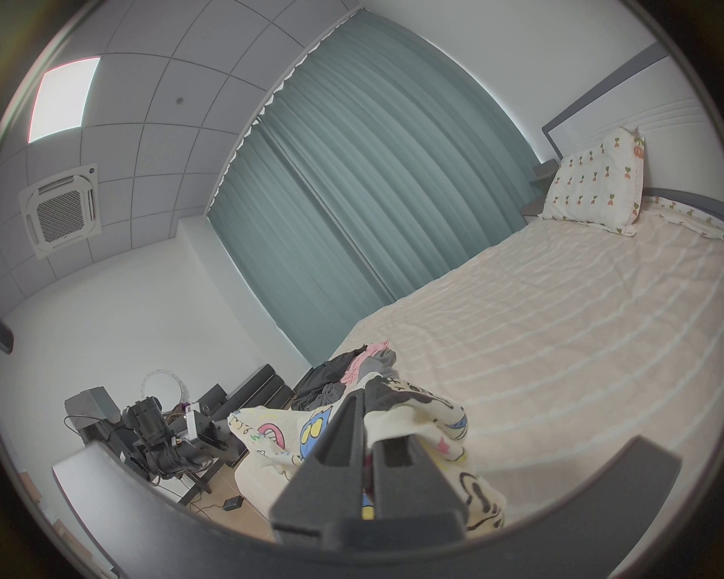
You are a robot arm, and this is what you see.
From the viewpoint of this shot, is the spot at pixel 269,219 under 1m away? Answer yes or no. no
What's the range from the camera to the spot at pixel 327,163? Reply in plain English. Looks like 1.57m.
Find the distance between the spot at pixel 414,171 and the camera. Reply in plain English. 1.37m.
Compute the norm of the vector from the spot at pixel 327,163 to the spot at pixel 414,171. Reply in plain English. They're about 0.79m apart.
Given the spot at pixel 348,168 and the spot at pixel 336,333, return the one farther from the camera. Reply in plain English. Looks like the spot at pixel 336,333.
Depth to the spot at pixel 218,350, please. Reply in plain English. I'd say 2.11m.
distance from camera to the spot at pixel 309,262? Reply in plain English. Close to 2.04m.
